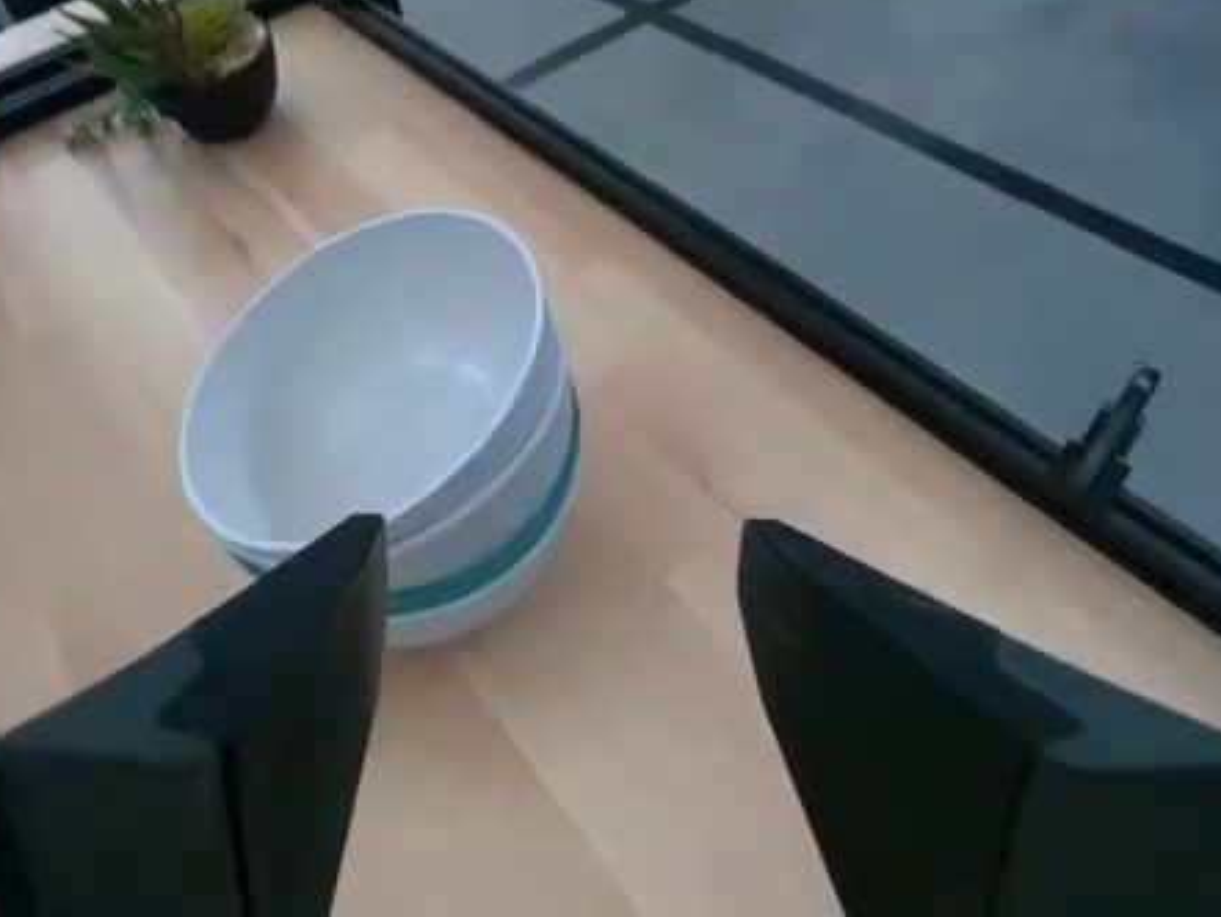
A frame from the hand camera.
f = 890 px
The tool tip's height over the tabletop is 259 millimeters.
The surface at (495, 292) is 116 millimeters above the tabletop.
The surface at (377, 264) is 115 millimeters above the tabletop.
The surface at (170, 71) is 67 millimeters above the tabletop.
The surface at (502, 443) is 127 millimeters above the tabletop.
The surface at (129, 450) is 0 millimeters above the tabletop.
